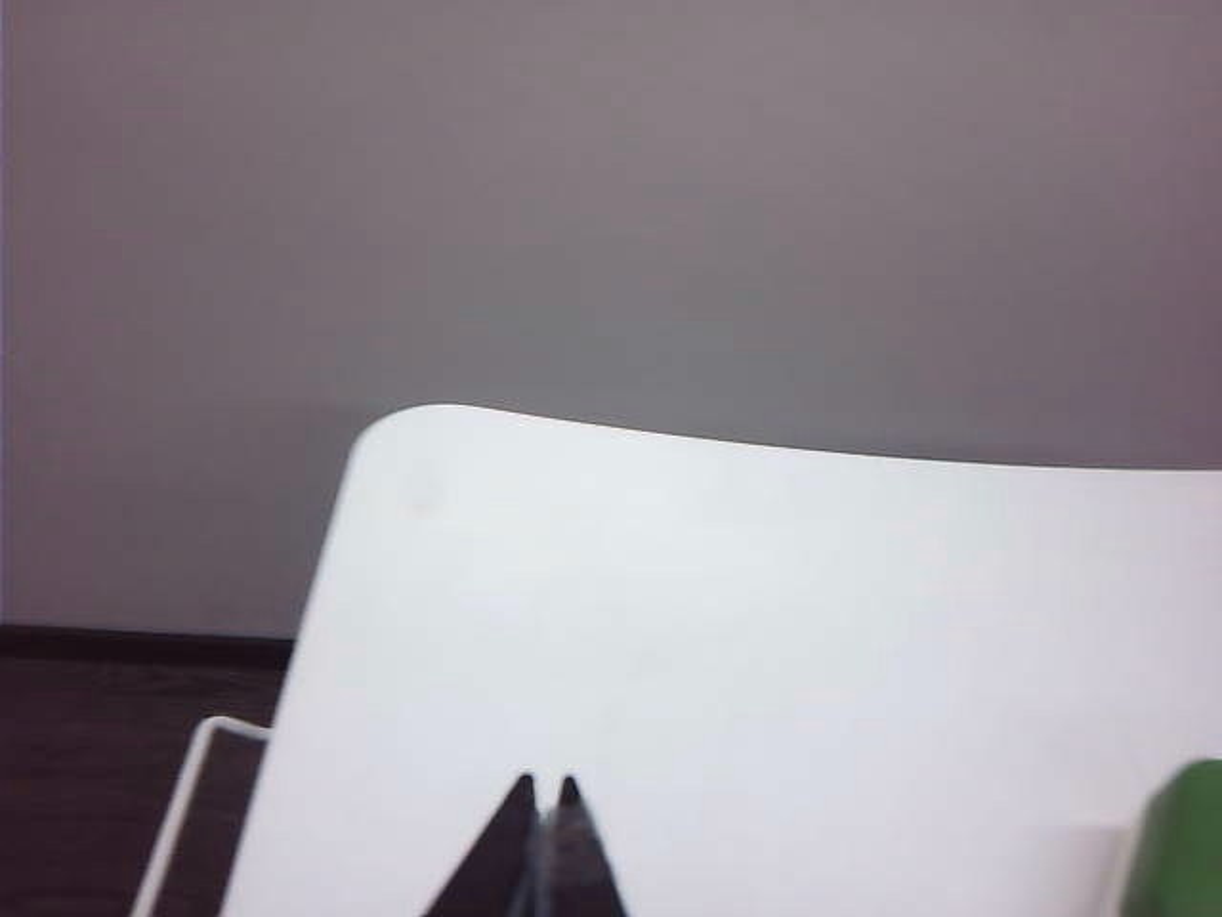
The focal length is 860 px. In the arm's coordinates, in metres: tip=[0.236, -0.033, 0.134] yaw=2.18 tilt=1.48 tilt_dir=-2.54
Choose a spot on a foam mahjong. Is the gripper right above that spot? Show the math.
Foam mahjong: at (1179, 849)
Spot straight below the gripper: below the picture
Gap right in the picture ≈ 0.196 m
Gap up in the picture ≈ 0.102 m
Picture right, in the arm's axes = (cos(yaw), sin(yaw)) = (cos(2.18), sin(2.18)) = (-0.572, 0.820)
Picture up, in the arm's axes = (-sin(yaw), cos(yaw)) = (-0.820, -0.572)
Move = gap right * picture right + gap up * picture up = 0.196 * (-0.572, 0.820) + 0.102 * (-0.820, -0.572) = (-0.196, 0.102) m
New position = tip + move = (0.236, -0.033) + (-0.196, 0.102) = (0.040, 0.069) m
Length of the move = sqrt((-0.196)^2 + 0.102^2) = 0.221 m
Lined up (within 0.02 m)? 0.221 >= 0.02, so no
